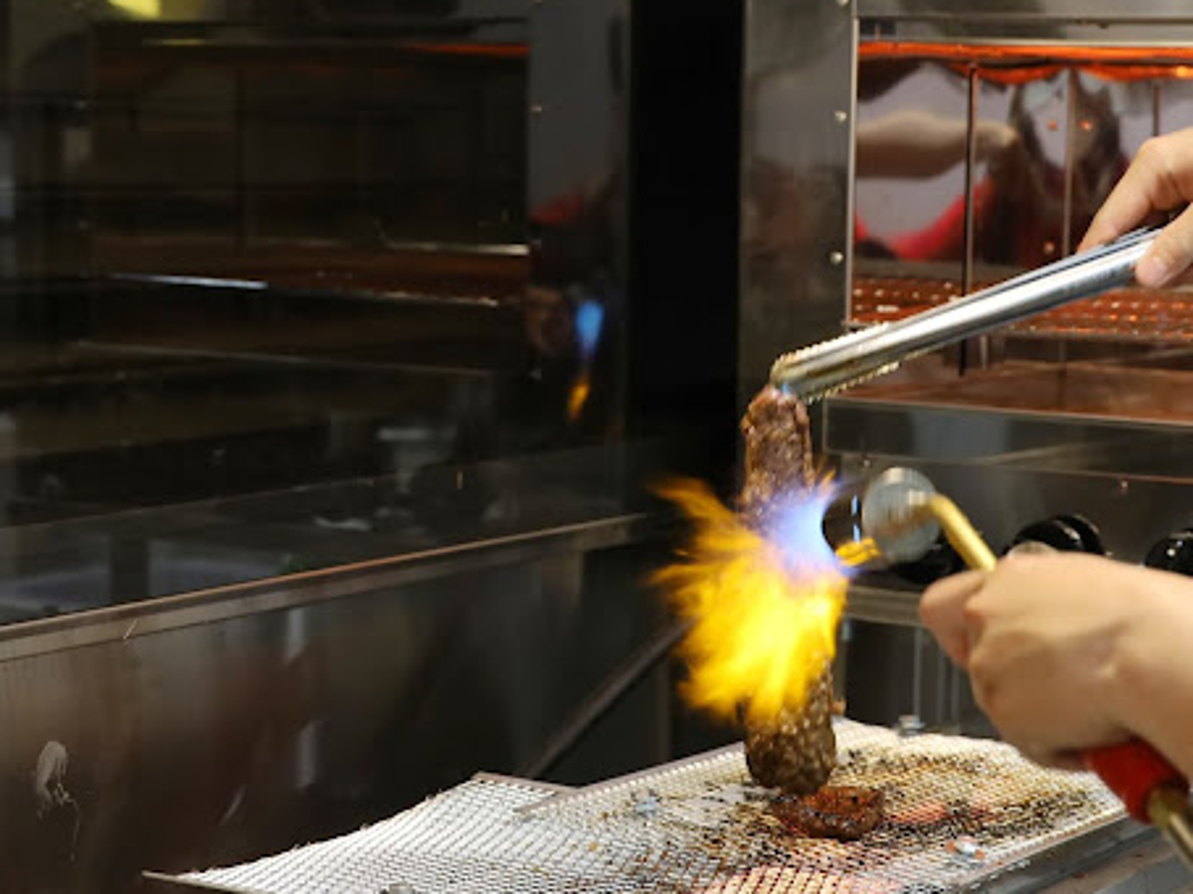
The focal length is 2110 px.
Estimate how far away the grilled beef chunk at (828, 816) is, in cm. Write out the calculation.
Edges: (772, 813), (883, 813)
Physical size ≈ 10.9 cm
Apparent size = 883 − 772 = 111 px
Depth = focal length × physical size / apparent size = 2110 × 10.9 / 111 = 207.2 cm
